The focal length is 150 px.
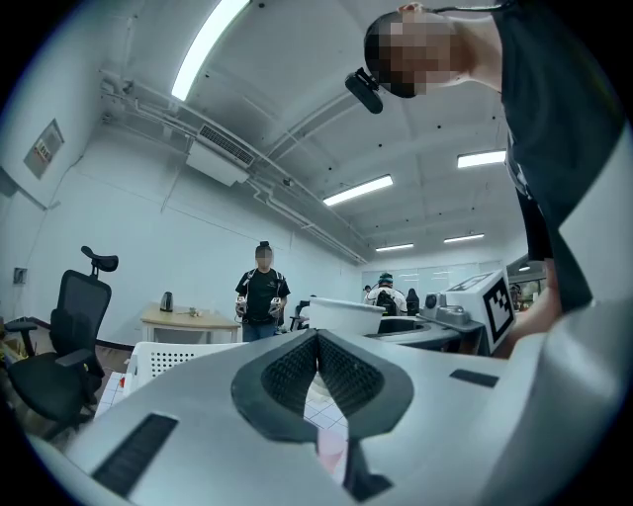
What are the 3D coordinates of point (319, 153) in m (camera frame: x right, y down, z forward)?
(0.092, -1.920, 2.509)

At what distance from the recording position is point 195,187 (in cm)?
204.5

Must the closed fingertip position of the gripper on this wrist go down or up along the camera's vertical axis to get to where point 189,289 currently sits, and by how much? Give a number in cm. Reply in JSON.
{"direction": "down", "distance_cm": 47.9}

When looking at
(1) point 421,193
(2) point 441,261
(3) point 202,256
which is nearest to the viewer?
(3) point 202,256

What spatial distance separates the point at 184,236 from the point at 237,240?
94.6cm

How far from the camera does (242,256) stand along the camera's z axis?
2.69 metres

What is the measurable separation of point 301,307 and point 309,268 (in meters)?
1.07

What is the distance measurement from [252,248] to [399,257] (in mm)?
5103

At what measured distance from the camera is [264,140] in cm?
207.8

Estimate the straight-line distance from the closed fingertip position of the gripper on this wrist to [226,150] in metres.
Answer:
2.56

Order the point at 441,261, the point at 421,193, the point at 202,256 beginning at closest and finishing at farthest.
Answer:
the point at 202,256 < the point at 421,193 < the point at 441,261

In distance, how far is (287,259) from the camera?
3.49 meters

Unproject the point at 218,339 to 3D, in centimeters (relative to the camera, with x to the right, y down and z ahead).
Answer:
(-166.3, 145.7, 209.5)

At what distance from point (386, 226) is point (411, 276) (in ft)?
6.63

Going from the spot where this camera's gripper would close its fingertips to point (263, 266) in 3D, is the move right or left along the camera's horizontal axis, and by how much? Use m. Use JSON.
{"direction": "left", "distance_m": 0.554}

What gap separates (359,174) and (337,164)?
54.3cm

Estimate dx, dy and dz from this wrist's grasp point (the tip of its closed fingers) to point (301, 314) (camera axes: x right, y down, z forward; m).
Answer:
(-0.332, 1.345, 3.213)

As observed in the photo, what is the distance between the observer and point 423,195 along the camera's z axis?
3.19m

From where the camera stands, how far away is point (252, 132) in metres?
1.92

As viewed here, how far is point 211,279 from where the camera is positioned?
217.8 centimetres

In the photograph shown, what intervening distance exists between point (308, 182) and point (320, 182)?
29.8 cm

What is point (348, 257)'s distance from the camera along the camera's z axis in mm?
5767

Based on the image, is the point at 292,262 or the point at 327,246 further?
the point at 327,246

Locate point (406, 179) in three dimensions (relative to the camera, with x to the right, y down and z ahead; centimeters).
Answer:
(206.2, -170.0, 283.7)

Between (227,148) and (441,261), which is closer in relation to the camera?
(227,148)

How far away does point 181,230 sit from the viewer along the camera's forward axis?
186.4cm
